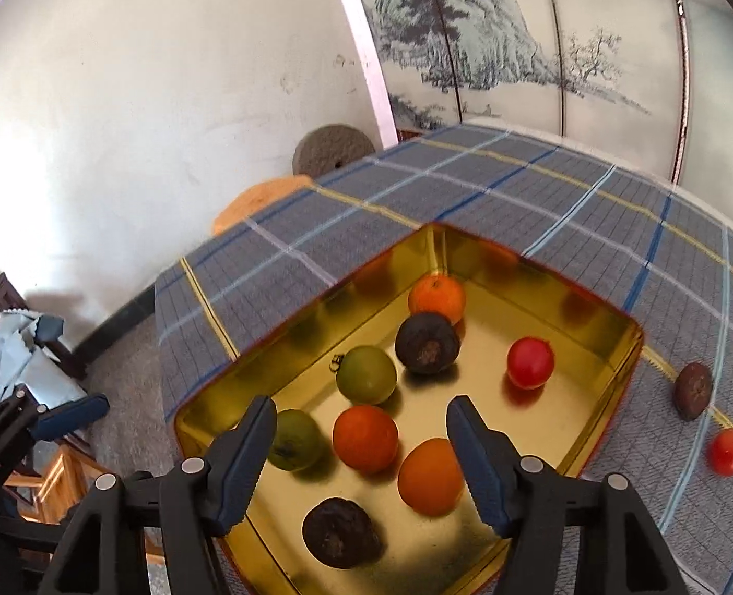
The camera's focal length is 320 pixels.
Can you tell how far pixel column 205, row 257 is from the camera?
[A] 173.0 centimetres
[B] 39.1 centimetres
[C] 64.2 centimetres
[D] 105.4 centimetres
[B]
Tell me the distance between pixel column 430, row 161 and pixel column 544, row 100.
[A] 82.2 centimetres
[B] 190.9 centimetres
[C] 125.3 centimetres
[A]
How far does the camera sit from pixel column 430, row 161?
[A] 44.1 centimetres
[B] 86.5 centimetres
[A]
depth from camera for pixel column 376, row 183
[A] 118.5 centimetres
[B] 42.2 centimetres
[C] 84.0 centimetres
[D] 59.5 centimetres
[B]
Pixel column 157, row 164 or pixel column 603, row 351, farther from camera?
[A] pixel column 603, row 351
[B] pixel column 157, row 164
[B]
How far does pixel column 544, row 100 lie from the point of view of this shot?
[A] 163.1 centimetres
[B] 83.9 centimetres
[B]
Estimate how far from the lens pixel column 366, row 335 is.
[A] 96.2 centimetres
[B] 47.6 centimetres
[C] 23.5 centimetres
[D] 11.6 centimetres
[C]
